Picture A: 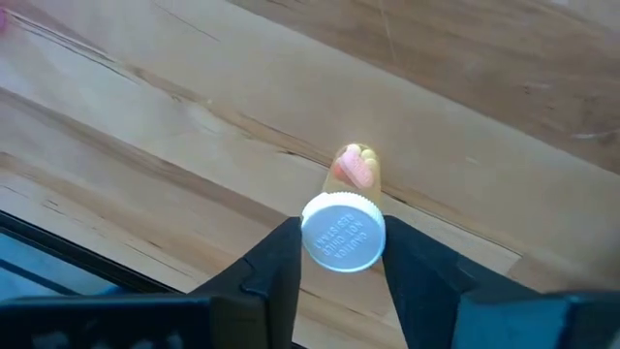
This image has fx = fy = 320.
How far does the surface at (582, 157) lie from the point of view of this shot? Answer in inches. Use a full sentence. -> The distance between the lens and the surface at (582, 157) is 5.2 inches.
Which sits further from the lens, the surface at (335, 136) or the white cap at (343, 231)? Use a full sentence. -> Between the white cap at (343, 231) and the surface at (335, 136), the more distant from the lens is the surface at (335, 136).
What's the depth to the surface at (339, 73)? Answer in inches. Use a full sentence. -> Measured from the camera, the surface at (339, 73) is 5.4 inches away.
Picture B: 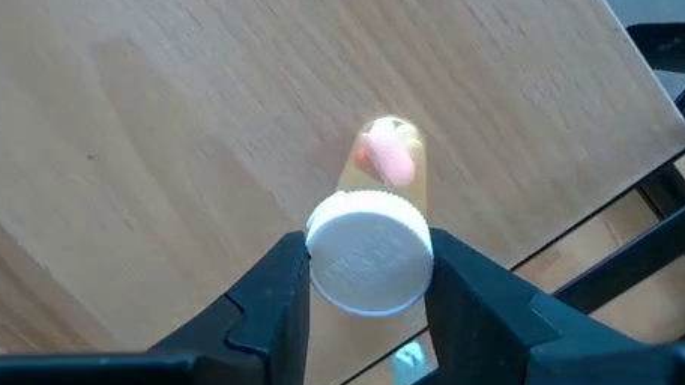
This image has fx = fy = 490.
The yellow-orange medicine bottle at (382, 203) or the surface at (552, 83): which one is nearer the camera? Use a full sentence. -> In this photo, of the yellow-orange medicine bottle at (382, 203) and the surface at (552, 83), the one closer to the camera is the yellow-orange medicine bottle at (382, 203).
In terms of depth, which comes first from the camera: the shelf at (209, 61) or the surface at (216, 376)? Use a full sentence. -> Comparing the shelf at (209, 61) and the surface at (216, 376), the smaller distance from the camera belongs to the surface at (216, 376).
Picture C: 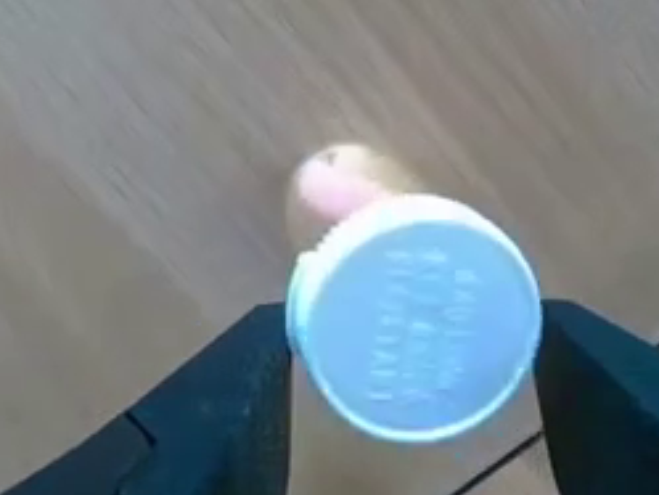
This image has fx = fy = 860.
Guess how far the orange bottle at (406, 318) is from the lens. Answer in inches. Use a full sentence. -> Relative to the camera, the orange bottle at (406, 318) sits at a depth of 3.8 inches.
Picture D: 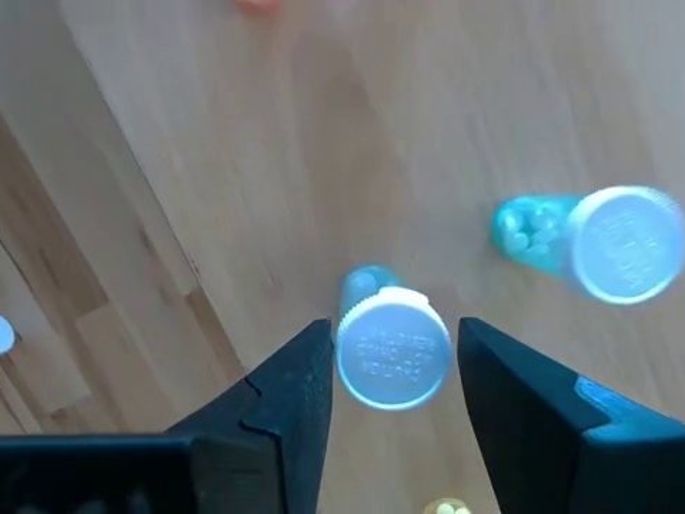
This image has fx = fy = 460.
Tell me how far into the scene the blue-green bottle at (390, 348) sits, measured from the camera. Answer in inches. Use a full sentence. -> The distance between the lens and the blue-green bottle at (390, 348) is 4.1 inches.
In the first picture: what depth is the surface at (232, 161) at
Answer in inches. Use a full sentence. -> The range from the camera to the surface at (232, 161) is 6.5 inches.
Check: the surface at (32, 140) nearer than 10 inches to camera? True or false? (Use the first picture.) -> True
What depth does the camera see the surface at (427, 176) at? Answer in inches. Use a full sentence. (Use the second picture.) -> From where the picture was taken, the surface at (427, 176) is about 6.2 inches away.
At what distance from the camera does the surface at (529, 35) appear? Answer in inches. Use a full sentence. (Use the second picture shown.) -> The surface at (529, 35) is at a depth of 5.7 inches.
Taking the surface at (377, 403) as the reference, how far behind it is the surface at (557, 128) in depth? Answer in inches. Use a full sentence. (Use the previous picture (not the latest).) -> Behind the surface at (377, 403), at a greater camera distance, sits the surface at (557, 128), by 1.9 inches.
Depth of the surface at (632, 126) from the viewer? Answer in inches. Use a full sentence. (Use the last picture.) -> The camera depth at the surface at (632, 126) is 6.2 inches.
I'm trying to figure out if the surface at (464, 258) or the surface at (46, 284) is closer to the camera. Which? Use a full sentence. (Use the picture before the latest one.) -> Of the surface at (464, 258) and the surface at (46, 284), the camera is closer to the surface at (464, 258).
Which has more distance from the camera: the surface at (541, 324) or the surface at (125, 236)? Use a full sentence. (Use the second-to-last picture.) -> Of the surface at (125, 236) and the surface at (541, 324), the one farther from the camera is the surface at (125, 236).
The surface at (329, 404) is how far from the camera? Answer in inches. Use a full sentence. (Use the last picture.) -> The depth of the surface at (329, 404) is 3.6 inches.
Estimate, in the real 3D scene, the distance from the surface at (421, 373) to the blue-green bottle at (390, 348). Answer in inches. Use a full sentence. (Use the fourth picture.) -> The actual distance between the surface at (421, 373) and the blue-green bottle at (390, 348) is close to 0.4 inches.
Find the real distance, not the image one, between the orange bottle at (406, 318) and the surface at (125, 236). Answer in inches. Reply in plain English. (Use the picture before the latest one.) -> Straight-line distance, the orange bottle at (406, 318) to the surface at (125, 236): 3.0 inches.
